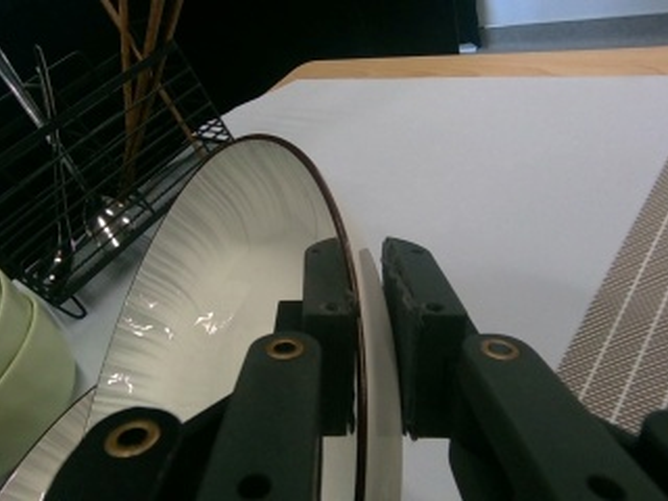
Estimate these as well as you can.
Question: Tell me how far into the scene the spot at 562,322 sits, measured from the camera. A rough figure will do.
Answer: 0.21 m

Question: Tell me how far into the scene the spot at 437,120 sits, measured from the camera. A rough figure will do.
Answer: 0.38 m

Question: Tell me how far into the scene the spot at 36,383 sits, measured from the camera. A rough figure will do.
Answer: 0.25 m

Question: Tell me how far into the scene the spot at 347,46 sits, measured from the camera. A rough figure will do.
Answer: 1.47 m

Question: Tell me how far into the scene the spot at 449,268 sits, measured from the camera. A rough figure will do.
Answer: 0.26 m

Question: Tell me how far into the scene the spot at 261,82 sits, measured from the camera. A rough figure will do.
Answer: 1.32 m

